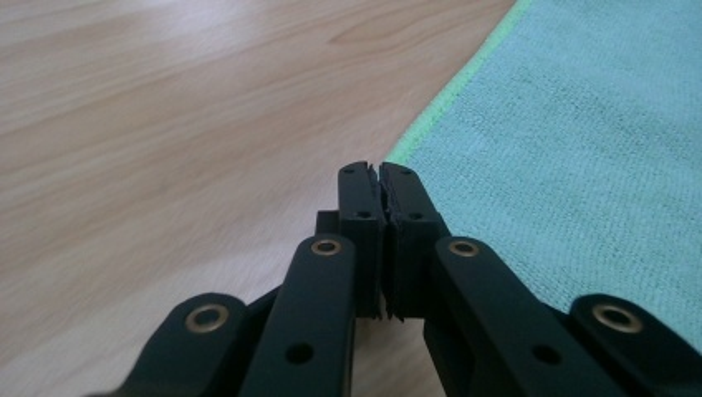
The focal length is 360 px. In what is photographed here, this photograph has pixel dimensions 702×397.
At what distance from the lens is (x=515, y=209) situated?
123 millimetres

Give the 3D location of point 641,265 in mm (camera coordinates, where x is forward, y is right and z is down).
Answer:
(120, 98, 23)

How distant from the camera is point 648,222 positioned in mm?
129

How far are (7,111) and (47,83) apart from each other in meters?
0.014

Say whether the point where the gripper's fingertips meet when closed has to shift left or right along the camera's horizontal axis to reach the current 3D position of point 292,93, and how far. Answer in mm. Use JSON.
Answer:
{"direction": "left", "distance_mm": 31}

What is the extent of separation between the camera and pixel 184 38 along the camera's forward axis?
0.134 metres

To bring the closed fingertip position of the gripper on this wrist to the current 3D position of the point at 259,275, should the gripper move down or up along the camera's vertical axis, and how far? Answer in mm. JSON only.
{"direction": "down", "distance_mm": 20}

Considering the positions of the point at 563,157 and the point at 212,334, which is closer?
the point at 212,334

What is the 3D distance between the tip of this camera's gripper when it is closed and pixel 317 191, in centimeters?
2.1

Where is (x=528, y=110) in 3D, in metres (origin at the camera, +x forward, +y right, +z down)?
(0.144, 0.071, -0.036)

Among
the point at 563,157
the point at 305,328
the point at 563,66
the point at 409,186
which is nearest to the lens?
the point at 305,328

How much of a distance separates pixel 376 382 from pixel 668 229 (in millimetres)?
119

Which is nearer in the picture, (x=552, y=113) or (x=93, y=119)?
(x=93, y=119)

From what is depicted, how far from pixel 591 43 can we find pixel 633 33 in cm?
2.9

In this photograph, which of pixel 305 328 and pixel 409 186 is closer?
pixel 305 328

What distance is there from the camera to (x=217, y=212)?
107 mm

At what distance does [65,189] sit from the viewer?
0.337 feet

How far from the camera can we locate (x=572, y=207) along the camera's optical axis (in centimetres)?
12.6

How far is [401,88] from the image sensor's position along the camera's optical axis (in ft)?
0.455

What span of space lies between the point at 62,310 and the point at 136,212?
0.030m

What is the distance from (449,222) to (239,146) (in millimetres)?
72

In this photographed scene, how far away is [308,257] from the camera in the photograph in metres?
0.071

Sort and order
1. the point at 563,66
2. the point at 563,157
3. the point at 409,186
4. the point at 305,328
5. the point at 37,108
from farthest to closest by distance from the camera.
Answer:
1. the point at 563,66
2. the point at 563,157
3. the point at 37,108
4. the point at 409,186
5. the point at 305,328

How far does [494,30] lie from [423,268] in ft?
0.440

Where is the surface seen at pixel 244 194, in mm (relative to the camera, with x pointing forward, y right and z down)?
(110, -33, -1)

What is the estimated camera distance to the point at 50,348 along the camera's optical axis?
8.6 cm

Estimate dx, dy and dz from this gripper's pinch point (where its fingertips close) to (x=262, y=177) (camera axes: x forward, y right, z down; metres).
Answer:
(0.002, -0.038, -0.009)
